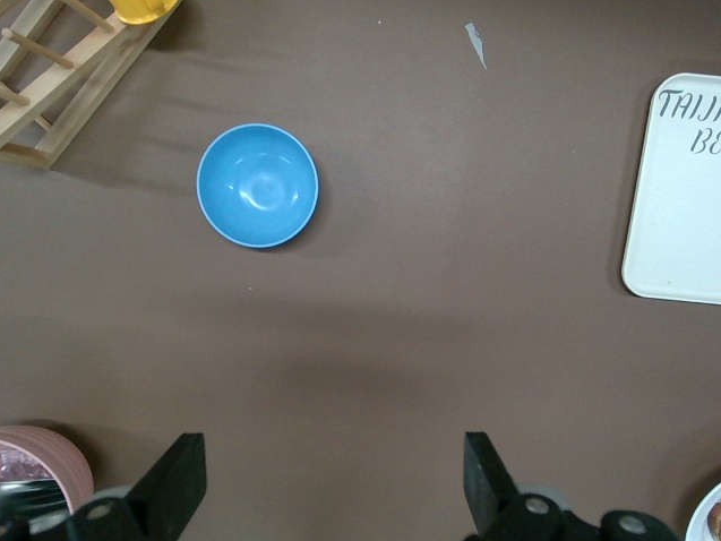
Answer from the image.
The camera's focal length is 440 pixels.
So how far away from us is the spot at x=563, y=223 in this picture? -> 53.5 centimetres
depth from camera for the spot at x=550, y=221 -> 53.5 centimetres
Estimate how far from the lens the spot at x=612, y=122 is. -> 52.0 centimetres
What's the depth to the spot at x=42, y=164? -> 52.0 centimetres
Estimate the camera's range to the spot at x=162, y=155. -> 53.3 centimetres
